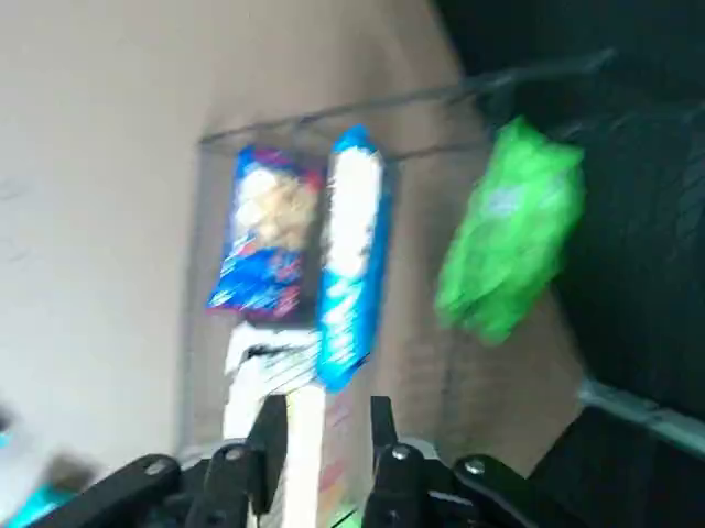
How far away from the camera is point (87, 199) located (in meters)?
0.464

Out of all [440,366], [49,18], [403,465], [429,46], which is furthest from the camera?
[440,366]

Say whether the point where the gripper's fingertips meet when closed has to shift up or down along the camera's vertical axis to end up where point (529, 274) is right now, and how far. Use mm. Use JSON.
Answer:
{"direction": "up", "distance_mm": 50}

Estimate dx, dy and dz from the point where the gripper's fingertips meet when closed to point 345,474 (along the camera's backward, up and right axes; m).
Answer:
(-0.301, -0.171, -0.001)

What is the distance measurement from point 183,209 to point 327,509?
370mm

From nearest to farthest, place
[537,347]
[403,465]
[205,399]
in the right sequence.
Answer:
[403,465], [205,399], [537,347]

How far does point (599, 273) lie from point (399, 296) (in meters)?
0.373

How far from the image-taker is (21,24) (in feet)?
1.380

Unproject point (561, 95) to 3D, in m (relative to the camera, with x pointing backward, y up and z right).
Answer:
(-0.598, 0.242, 0.293)

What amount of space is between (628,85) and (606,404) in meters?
0.682

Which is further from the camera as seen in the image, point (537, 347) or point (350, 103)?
point (537, 347)

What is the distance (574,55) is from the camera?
54.8 cm

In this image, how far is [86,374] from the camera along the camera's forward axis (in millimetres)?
484

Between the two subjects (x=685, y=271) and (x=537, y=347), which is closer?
(x=685, y=271)

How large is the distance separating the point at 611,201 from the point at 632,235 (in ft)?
0.213

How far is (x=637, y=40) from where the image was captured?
1.577 feet

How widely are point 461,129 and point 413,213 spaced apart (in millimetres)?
162

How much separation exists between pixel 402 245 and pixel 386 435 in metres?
0.550

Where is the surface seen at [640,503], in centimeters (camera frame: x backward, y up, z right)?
(-73.9, -41.5, 49.9)

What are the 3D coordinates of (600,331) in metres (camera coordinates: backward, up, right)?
(-0.840, -0.131, 0.489)

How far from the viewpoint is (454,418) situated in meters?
0.761

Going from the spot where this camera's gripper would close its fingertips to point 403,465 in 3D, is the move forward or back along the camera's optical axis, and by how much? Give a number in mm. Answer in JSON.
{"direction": "back", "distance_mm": 54}

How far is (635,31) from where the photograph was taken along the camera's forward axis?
477 mm

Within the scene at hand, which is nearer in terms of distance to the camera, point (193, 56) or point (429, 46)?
point (193, 56)

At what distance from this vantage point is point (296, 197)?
530 millimetres

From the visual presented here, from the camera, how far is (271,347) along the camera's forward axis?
1.719ft

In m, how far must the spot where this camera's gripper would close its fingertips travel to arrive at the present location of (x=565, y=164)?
0.181
